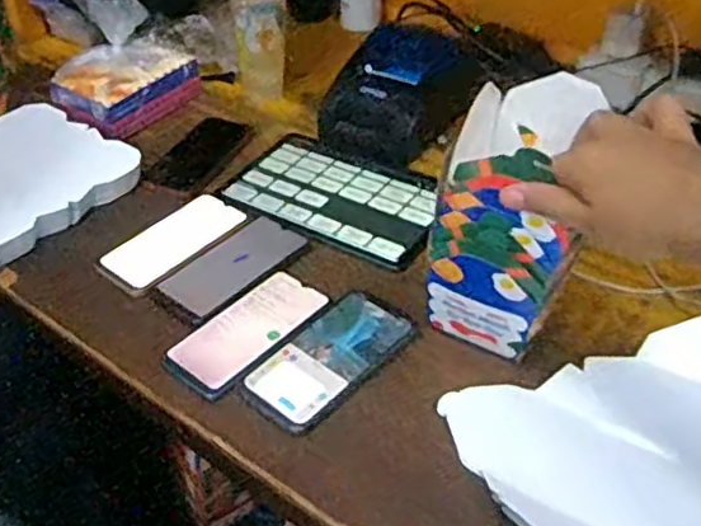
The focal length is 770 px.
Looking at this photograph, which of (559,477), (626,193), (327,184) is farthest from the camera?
(327,184)

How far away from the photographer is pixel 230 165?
3.148 feet

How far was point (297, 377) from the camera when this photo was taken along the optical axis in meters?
0.677

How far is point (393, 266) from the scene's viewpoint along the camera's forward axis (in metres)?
0.800

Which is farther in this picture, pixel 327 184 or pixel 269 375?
pixel 327 184

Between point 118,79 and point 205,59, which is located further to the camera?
point 205,59

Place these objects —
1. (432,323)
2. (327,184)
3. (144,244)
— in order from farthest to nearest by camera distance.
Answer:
(327,184)
(144,244)
(432,323)

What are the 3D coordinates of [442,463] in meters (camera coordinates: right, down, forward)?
(0.070, 0.158, 0.624)

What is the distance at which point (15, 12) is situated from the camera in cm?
116.5

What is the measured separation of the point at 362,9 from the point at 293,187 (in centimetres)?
44.8

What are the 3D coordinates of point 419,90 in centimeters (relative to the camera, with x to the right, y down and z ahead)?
(7.7, -20.4, 94.3)

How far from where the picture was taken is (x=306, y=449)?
62.7 centimetres

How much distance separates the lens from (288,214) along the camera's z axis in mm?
864

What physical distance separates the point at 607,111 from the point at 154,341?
430 mm

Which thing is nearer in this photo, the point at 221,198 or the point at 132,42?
the point at 221,198

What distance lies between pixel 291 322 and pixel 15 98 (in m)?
0.565

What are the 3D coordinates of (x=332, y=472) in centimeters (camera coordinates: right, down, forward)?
(-1.7, 16.7, 61.7)

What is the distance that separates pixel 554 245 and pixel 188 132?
1.842 feet

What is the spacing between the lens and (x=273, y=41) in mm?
1012

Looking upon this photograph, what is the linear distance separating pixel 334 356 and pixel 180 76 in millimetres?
525

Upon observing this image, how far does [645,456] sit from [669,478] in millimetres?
22

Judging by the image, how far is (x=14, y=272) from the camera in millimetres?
781

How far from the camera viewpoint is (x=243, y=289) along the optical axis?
0.765 metres
